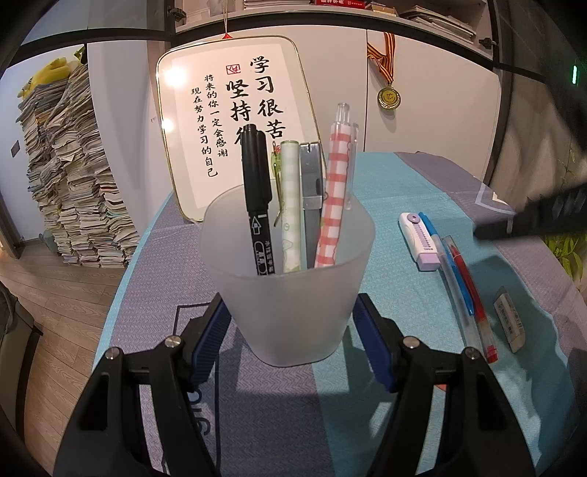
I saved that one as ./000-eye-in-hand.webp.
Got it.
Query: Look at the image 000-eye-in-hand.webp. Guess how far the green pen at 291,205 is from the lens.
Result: about 10.0 cm
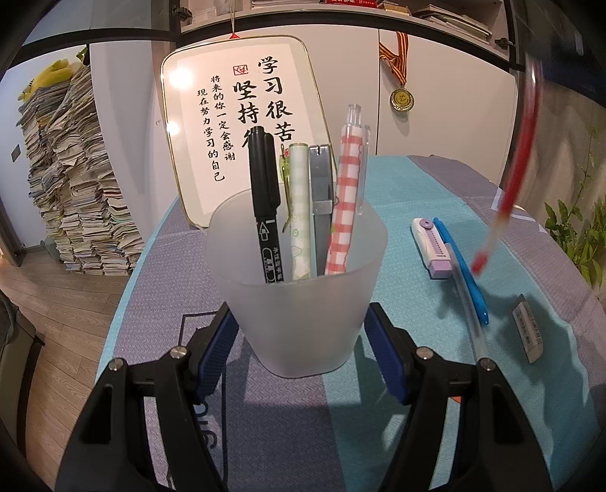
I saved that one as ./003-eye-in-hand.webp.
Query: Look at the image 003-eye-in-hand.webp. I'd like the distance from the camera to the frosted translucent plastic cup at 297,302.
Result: about 7.3 cm
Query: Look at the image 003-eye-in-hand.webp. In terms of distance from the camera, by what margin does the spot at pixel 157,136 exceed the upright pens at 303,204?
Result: about 35.7 cm
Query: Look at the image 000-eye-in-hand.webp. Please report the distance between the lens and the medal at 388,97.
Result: about 46.8 cm
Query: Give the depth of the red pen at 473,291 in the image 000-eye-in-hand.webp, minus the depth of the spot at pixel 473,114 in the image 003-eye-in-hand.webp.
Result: -32.5 cm
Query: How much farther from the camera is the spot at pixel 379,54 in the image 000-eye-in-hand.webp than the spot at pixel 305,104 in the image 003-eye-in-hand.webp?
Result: 14.0 cm
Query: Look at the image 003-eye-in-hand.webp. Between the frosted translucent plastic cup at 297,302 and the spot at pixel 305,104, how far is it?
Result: about 26.8 cm
